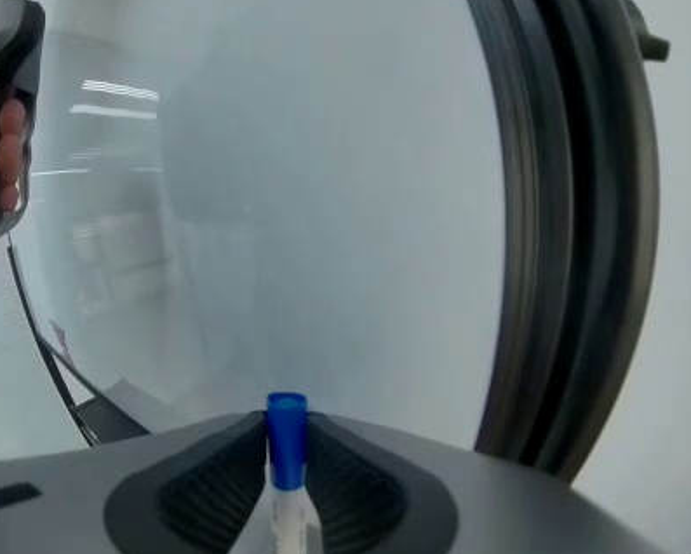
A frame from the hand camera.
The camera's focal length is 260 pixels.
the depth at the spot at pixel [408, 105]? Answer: About 77 mm
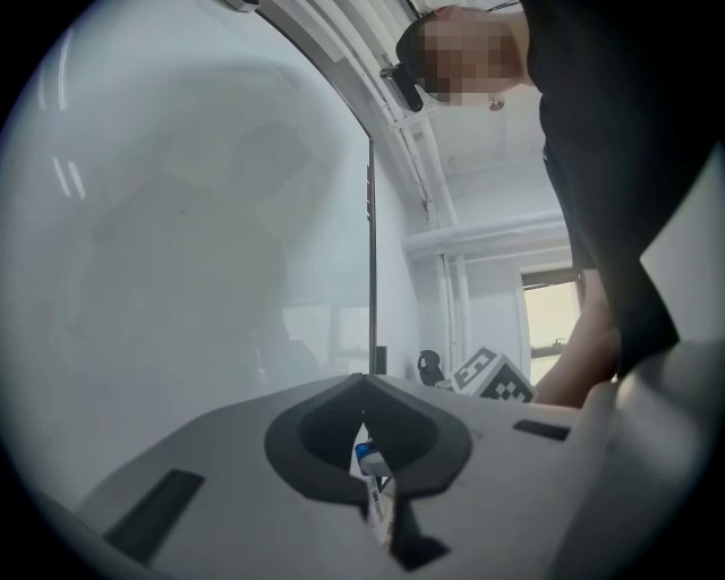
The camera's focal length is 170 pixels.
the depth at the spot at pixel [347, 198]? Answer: About 267 mm
